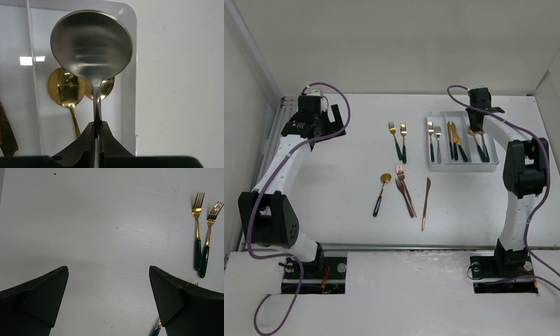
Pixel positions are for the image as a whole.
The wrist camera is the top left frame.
The left/right displacement of the round-bowled silver metal spoon at pixel 91,42 relative to the tool tip is 0.4 cm left.
With respect to the fingers, the gold spoons at pixel 66,87 is located on the left.
The gap from the gripper tips to the white rectangular plastic tray at pixel 127,85 is around 7.6 cm.
The gold spoons at pixel 66,87 lies ahead of the gripper tips, along the gripper axis, by 5.0 cm.
The round-bowled silver metal spoon at pixel 91,42 appears at a camera distance of 11.9 cm.
